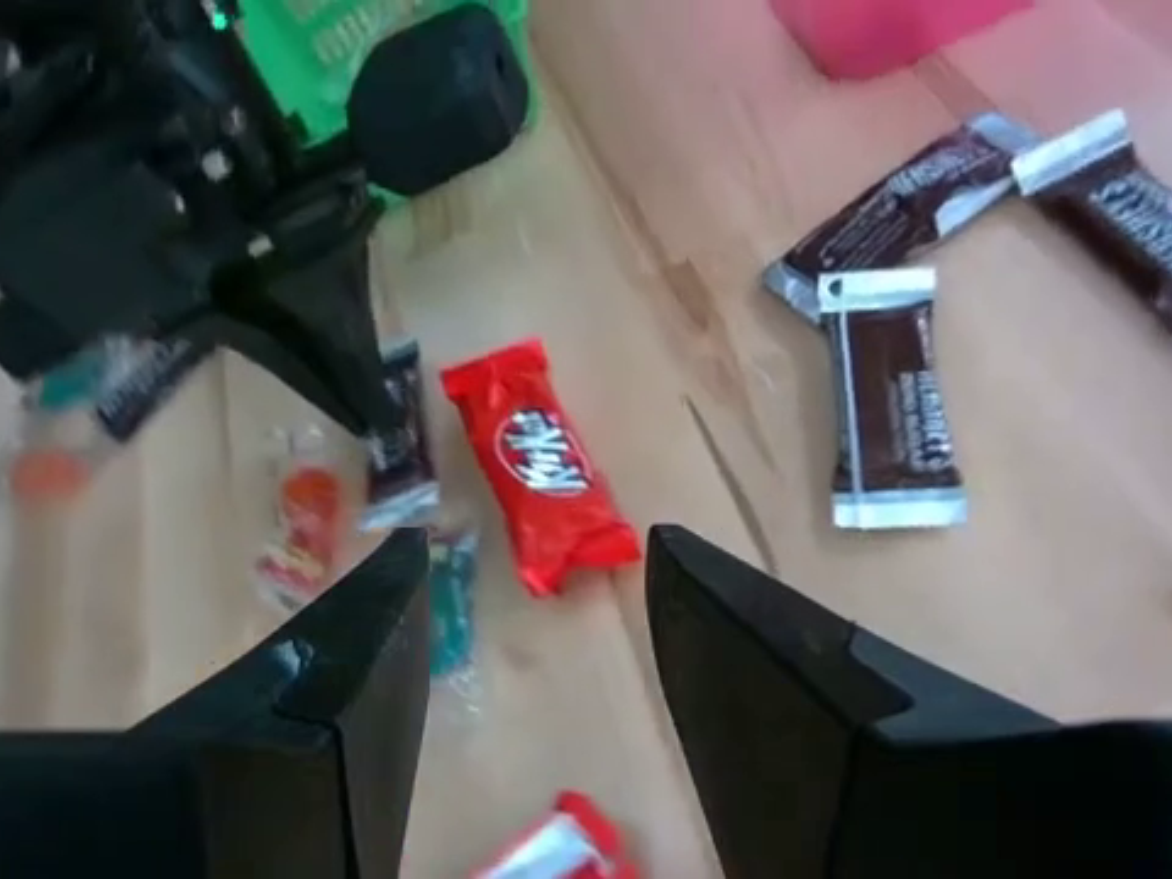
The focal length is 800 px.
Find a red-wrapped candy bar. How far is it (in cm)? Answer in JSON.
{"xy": [572, 533], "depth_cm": 23.7}
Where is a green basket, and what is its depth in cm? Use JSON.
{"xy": [311, 37], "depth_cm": 40.8}
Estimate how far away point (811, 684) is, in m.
0.066
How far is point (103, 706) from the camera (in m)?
0.297
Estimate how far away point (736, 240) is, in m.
0.275
